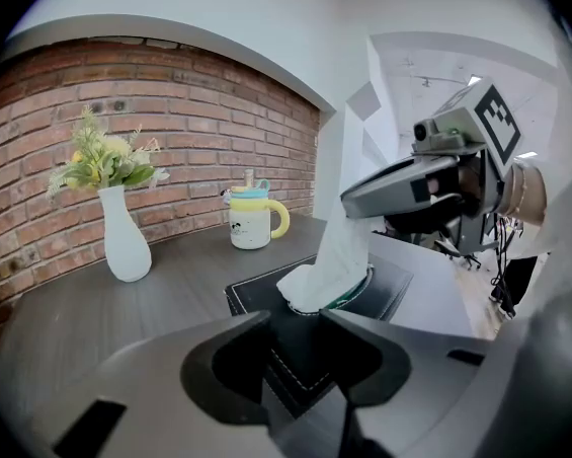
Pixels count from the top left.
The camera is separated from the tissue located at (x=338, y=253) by 13.1 cm.
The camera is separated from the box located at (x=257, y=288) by 14.5 cm.
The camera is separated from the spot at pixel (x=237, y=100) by 51.9 cm.
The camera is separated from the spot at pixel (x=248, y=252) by 41.4 cm.
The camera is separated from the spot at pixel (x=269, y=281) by 15.7 cm.
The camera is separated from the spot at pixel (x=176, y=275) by 29.6 cm.
